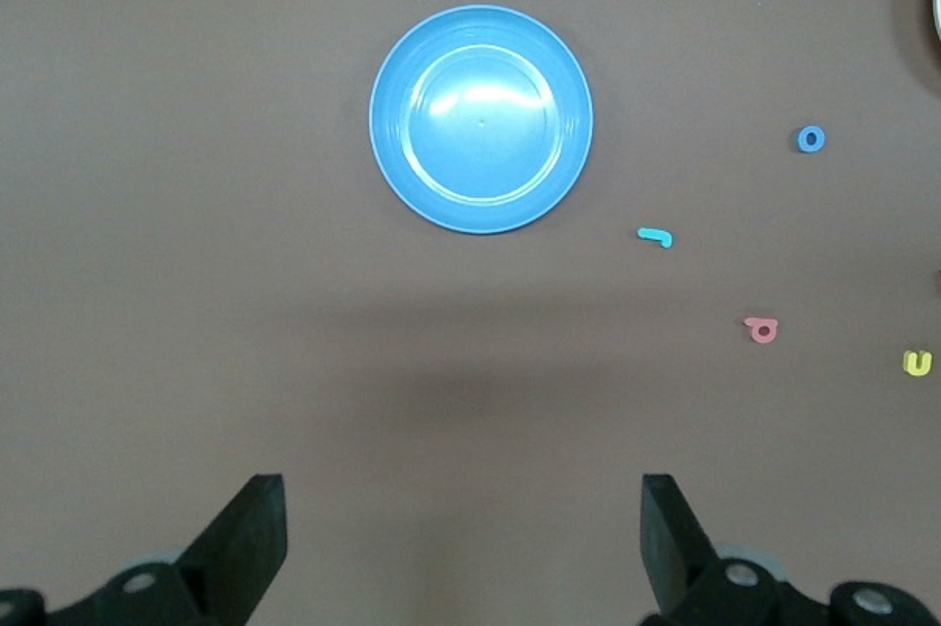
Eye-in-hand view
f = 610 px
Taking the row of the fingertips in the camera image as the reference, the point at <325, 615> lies below it.
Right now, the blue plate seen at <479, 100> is 17.2 inches from the gripper tips.
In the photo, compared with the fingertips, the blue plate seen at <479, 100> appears higher.
